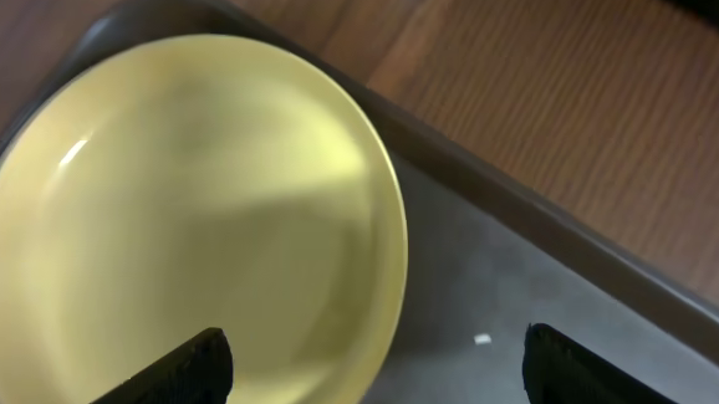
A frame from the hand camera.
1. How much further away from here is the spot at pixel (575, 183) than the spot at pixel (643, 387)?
10.4 centimeters.
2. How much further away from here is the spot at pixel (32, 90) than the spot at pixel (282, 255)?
3.4 centimeters.
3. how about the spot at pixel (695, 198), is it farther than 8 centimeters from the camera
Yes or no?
Yes.
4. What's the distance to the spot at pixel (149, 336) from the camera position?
17.8 centimeters.
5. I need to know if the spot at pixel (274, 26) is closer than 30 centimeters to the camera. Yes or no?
Yes.
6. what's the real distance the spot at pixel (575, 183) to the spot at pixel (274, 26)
15.7 centimeters.
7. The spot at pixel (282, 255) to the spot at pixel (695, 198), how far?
17.4 centimeters.
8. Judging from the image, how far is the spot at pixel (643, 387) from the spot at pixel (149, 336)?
18.1 centimeters.
